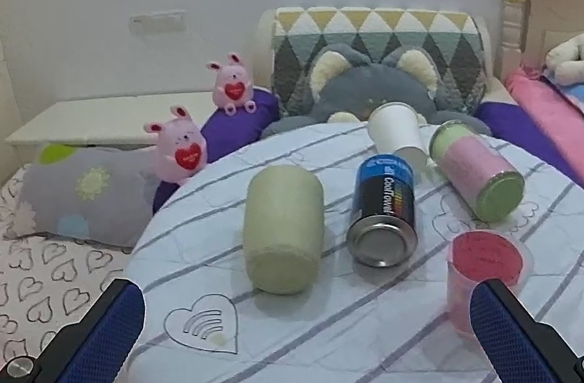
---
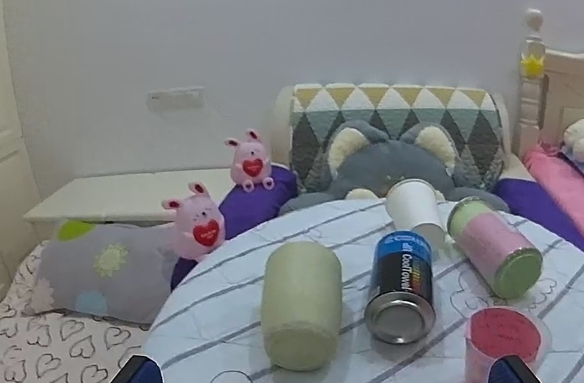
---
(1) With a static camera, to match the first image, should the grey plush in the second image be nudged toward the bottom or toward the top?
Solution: toward the top
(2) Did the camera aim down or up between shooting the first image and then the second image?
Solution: up
